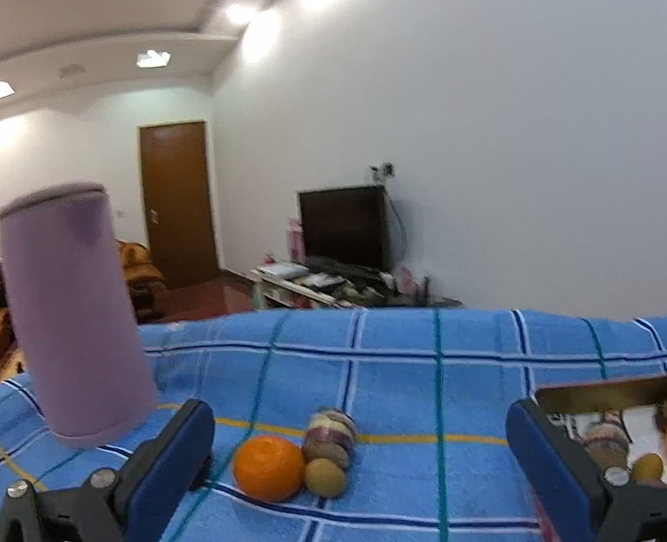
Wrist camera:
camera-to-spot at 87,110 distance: 320.2 centimeters
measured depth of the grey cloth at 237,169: no grey cloth in view
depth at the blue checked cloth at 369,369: 30.2 centimeters
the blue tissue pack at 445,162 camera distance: not in view
